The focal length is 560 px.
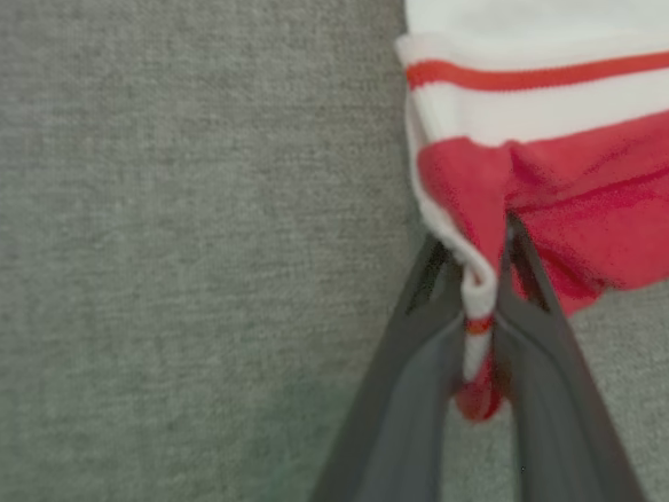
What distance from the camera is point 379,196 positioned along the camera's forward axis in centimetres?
10.3

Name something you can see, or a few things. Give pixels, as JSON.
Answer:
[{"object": "hem", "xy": [478, 298]}]

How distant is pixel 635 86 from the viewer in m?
0.104

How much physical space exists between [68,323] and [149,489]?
2.9 cm

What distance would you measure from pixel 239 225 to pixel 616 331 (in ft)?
0.244

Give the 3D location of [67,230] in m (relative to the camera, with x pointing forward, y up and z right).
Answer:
(0.100, 0.004, -0.042)

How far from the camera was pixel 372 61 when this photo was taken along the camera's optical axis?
0.345 ft

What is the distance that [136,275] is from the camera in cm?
10.0

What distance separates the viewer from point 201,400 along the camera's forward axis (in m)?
0.100

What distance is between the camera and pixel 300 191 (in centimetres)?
10.3

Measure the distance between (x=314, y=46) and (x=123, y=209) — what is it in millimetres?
44

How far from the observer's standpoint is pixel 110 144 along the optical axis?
10.2 centimetres

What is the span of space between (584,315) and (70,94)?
10.1cm

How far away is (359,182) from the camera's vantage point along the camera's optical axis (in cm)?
10.3

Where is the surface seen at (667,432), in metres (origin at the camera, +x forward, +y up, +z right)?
(0.103, -0.037, 0.066)
